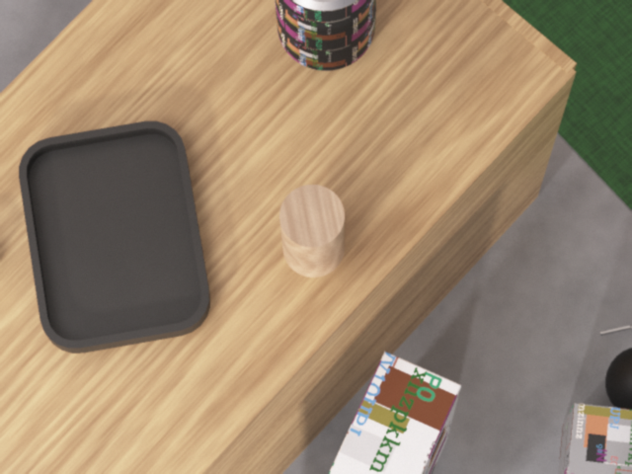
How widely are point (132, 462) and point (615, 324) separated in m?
0.491

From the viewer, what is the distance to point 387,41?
1.500m

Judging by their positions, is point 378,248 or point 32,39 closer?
point 378,248

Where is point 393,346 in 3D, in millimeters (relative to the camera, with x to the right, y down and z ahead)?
(60, 85, 1727)

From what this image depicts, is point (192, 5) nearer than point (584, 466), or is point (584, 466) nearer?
point (192, 5)

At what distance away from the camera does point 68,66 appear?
1.498 metres

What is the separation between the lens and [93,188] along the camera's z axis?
4.831 feet

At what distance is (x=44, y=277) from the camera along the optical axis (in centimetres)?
145.7

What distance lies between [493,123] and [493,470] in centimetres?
35.7

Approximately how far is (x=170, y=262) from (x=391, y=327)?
9.66 inches

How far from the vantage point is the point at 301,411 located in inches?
62.26

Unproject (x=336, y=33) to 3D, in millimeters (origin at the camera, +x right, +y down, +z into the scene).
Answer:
(13, -130, 1421)

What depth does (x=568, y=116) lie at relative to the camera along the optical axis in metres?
2.677

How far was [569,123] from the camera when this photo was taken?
2.674 metres

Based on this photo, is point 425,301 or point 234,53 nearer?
point 234,53

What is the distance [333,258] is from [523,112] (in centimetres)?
17.0

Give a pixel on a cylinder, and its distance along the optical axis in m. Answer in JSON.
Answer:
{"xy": [312, 230], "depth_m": 1.385}

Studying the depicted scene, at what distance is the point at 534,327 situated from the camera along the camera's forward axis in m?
1.760
